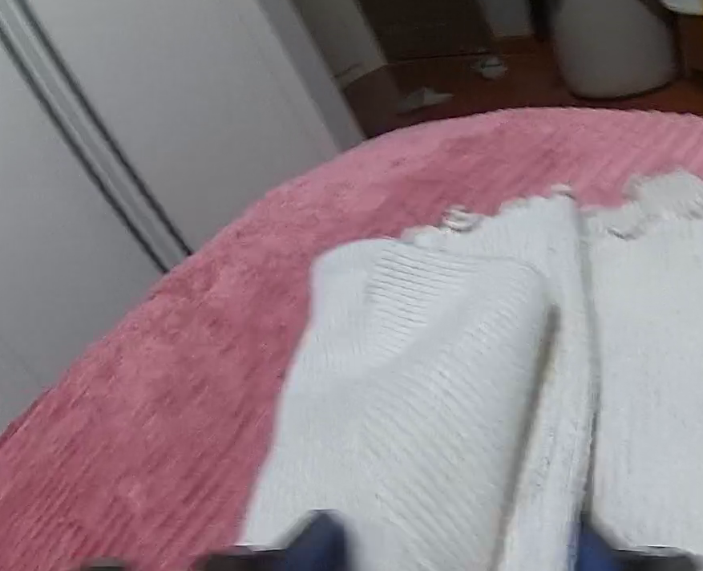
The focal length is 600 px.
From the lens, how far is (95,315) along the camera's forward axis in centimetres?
118.8

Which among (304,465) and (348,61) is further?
(348,61)

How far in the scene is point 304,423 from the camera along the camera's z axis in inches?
6.97

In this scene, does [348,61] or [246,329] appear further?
[348,61]

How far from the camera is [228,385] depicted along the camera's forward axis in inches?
12.33

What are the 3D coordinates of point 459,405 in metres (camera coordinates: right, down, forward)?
(0.027, 0.030, 0.147)

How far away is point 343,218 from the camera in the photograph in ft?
1.237

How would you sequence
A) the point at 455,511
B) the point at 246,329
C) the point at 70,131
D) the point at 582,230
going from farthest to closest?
1. the point at 70,131
2. the point at 246,329
3. the point at 582,230
4. the point at 455,511

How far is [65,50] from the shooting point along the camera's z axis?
3.362ft

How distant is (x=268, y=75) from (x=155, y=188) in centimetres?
33.4

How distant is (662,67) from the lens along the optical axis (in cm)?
139.5

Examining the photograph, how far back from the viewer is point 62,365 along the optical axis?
1.173m

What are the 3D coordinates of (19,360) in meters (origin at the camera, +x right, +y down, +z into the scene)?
(-0.710, 0.127, 1.124)

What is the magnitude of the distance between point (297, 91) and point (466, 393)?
122.9 centimetres

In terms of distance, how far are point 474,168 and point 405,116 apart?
194.5 cm

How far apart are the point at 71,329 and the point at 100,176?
31.8 centimetres

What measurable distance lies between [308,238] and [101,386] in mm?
190

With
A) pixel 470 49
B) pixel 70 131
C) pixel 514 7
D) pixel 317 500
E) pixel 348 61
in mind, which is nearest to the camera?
pixel 317 500

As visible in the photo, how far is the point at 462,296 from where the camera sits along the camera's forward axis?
0.184 metres

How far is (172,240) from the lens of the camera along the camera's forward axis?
123.2cm

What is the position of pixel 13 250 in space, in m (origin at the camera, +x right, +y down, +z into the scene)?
(-0.686, -0.096, 1.072)

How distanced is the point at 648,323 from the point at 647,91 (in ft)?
5.069

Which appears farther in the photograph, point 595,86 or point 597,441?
point 595,86
